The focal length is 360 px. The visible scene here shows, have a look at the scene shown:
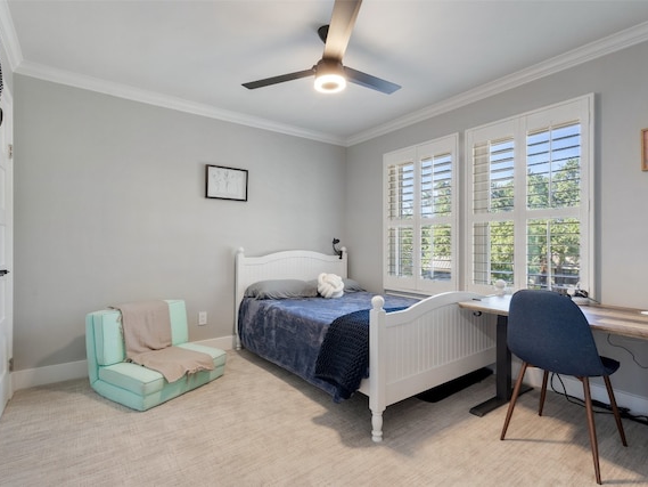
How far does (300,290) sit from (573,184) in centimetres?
252

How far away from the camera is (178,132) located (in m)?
3.50

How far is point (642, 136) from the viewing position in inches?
91.7

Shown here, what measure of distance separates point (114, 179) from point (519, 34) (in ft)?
11.0

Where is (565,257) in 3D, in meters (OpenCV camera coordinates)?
(1.79, 0.10, 2.66)

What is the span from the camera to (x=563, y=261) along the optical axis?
2.67 metres

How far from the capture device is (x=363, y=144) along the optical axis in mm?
4479

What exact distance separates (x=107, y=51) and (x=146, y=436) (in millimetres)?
2645

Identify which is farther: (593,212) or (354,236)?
(354,236)

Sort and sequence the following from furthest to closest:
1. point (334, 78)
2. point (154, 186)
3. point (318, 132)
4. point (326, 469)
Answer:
point (318, 132), point (154, 186), point (334, 78), point (326, 469)

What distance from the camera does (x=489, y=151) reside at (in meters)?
3.15

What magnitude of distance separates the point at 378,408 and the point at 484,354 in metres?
1.25

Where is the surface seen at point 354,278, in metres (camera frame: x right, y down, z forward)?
(0.39, 0.45, 4.55)

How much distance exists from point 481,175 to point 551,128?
24.9 inches

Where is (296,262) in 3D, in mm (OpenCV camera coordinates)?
(-320, 226, 4194)

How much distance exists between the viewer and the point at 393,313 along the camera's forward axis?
221cm

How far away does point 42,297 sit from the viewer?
2.88m

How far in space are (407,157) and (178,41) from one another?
240cm

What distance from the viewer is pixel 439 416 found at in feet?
7.80

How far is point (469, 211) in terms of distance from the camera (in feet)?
10.7

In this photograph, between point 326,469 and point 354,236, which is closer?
point 326,469

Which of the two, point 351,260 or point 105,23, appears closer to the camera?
point 105,23

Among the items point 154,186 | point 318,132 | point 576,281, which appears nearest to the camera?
point 576,281
